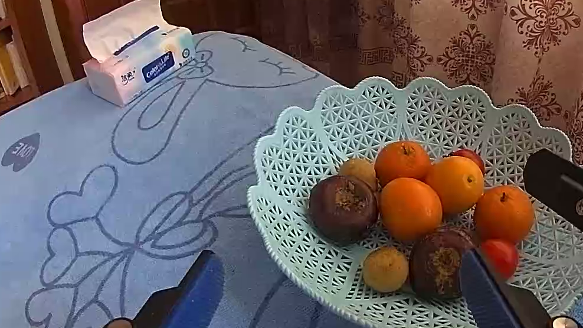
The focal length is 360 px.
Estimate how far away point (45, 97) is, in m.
0.395
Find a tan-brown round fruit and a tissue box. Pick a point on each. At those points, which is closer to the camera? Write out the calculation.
Tan-brown round fruit: pixel (386, 266), depth ≈ 18.3 cm
Tissue box: pixel (146, 60), depth ≈ 37.6 cm
Comparison: 18.3 < 37.6
Closer: tan-brown round fruit
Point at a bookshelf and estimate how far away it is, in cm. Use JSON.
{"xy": [42, 55], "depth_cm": 89.8}
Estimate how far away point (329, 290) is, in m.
0.164
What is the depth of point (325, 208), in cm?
21.1
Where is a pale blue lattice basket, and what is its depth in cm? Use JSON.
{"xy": [346, 122], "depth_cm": 27.5}
